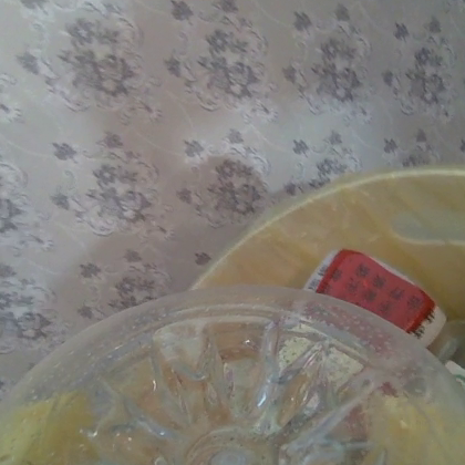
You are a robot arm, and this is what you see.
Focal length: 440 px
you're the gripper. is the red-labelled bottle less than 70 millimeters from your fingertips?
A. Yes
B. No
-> B
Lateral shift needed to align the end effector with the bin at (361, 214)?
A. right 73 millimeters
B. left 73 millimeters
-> A
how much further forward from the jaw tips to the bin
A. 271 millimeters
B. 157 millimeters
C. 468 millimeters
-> B
